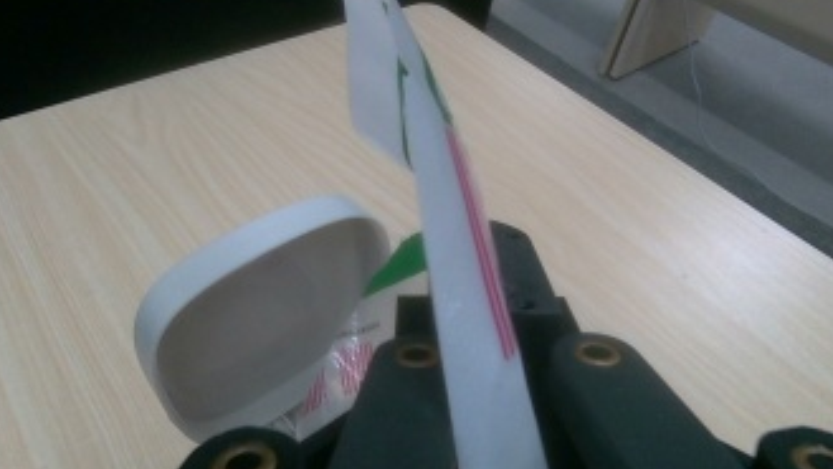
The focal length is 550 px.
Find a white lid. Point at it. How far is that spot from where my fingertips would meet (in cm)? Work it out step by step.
Where the fingertips would meet: at (465, 258), depth: about 11.2 cm
White lid: at (251, 328), depth: about 14.8 cm
Forward = object depth - fingertip depth = 14.8 - 11.2 = 3.6 cm
Right of the fingertips: about -5.4 cm
Down from the fingertips: about 2.1 cm
Total distance = sqrt(forward^2 + right^2 + down^2) = sqrt(3.6^2 + (-5.4)^2 + 2.1^2) = 6.8 cm
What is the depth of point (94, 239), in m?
0.35
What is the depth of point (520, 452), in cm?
6.5
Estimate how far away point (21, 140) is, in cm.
39.9
